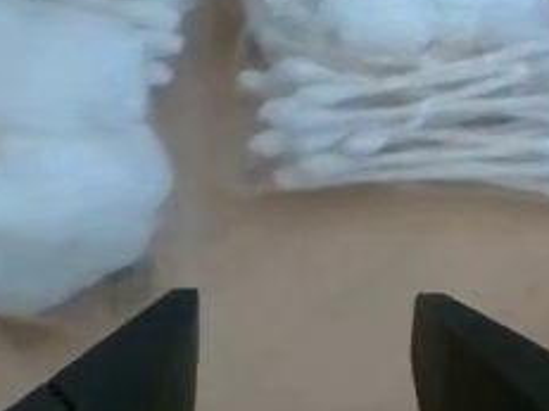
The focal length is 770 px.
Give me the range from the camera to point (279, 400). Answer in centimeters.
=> 14.0 cm
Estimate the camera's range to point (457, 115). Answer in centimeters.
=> 16.5 cm
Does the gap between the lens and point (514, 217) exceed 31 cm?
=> No
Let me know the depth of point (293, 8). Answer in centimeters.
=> 16.0 cm
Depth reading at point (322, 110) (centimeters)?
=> 15.2 cm
